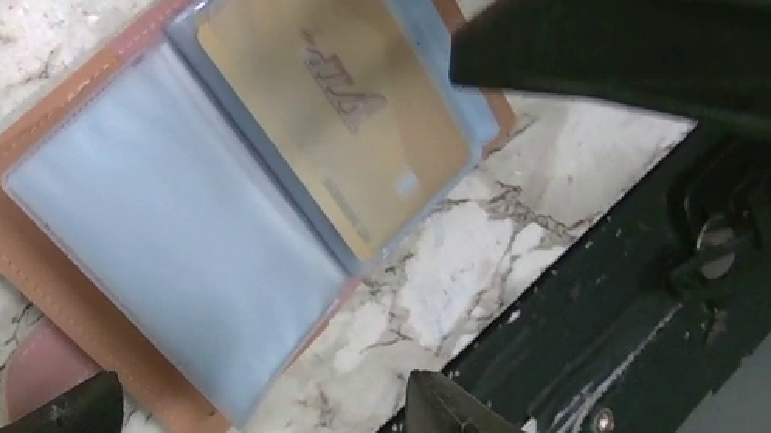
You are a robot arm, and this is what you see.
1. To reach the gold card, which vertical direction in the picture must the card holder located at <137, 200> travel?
Up.
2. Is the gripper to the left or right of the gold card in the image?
Left.
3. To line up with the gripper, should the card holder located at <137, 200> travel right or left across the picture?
Right.
